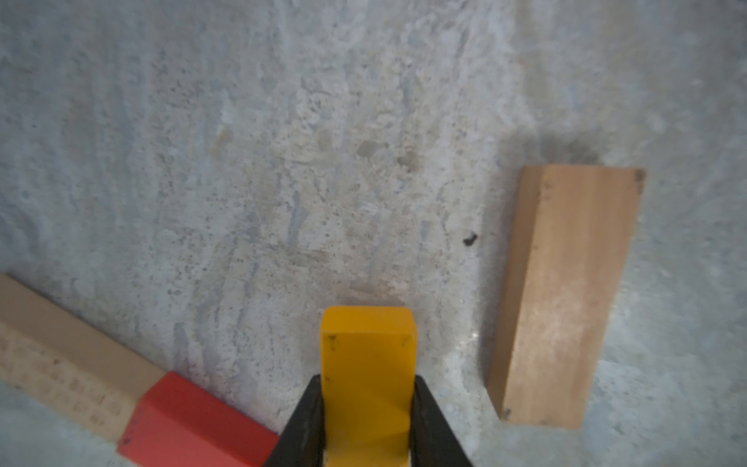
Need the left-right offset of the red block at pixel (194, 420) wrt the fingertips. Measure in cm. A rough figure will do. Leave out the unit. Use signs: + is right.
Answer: -6
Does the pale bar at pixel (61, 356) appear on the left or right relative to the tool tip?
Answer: left
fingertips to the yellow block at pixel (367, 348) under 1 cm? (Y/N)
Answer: N
